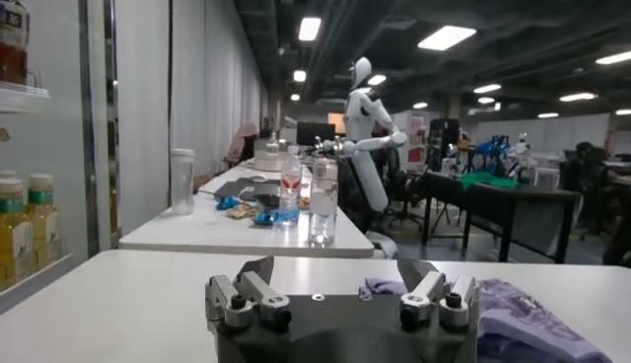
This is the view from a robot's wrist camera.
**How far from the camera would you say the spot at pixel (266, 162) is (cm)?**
233.6 cm

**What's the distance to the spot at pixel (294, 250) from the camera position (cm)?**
76.0 cm

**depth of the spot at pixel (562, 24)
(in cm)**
533.4 cm

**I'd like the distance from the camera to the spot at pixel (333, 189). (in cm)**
80.1 cm

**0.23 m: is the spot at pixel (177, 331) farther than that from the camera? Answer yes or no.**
yes

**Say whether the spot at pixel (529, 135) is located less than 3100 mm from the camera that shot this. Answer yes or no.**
no

